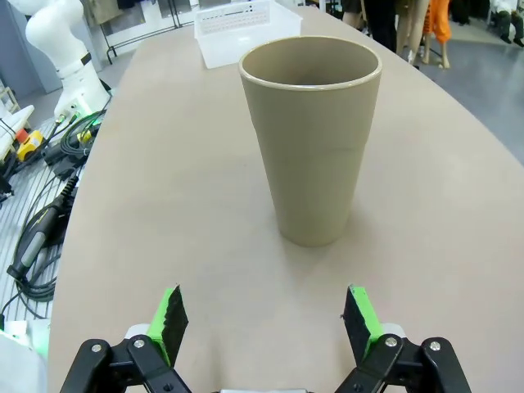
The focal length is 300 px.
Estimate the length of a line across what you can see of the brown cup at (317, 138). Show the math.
Real span ≈ 7.4 cm
Edges: (261, 152), (370, 125)
Span in the image = √((370 - 261)² + (152 - 125)²) = 112 px
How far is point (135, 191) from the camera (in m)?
0.335
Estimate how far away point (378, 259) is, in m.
0.245
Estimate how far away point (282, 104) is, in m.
0.151
